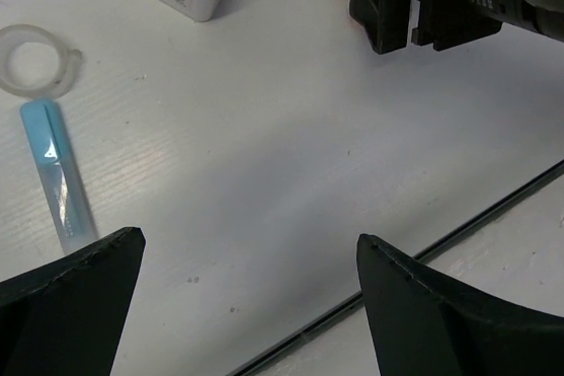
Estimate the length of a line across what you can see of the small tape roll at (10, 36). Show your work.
Actual span ~ 5.2 cm
Edge pixels: (14, 95), (46, 31)
Span in pixels = sqrt((46 - 14)**2 + (95 - 31)**2) = 72 px
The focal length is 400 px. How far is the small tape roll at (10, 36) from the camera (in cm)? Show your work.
Distance = focal length * actual span / span in pixels = 400 * 5.2 / 72 = 28.9 cm
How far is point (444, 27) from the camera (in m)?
0.232
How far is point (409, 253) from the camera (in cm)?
35.1
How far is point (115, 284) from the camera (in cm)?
12.6
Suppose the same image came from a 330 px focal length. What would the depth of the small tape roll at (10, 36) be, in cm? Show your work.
Distance = focal length * actual span / span in pixels = 330 * 5.2 / 72 = 23.8 cm
